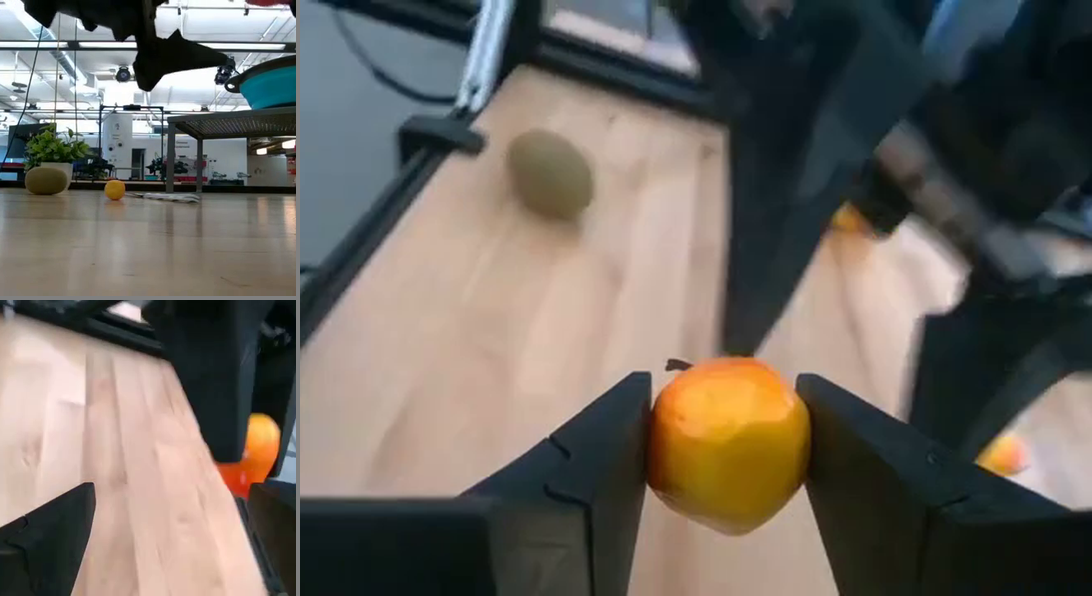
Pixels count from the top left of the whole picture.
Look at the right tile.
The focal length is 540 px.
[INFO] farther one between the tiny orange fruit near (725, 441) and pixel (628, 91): pixel (628, 91)
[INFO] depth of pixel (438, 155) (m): 0.397
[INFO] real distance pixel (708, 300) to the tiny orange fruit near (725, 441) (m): 0.294
